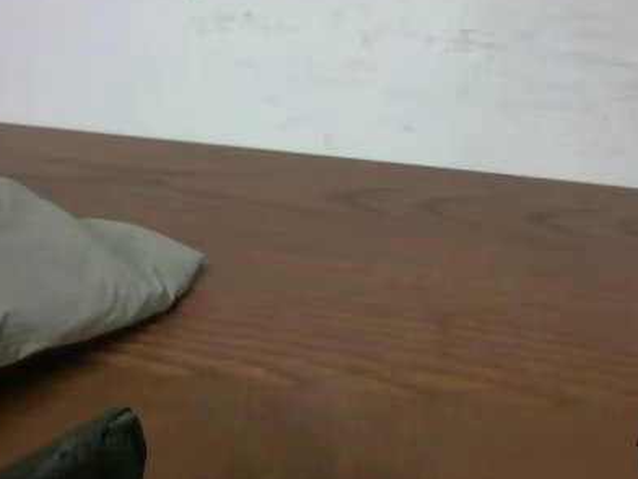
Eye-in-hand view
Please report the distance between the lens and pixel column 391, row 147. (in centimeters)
59.8 centimeters.
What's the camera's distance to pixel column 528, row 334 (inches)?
14.2 inches.
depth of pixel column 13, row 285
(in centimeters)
27.8 centimeters.
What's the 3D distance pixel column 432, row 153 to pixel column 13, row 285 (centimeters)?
43.7 centimeters.
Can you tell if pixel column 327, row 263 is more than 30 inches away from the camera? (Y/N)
N.
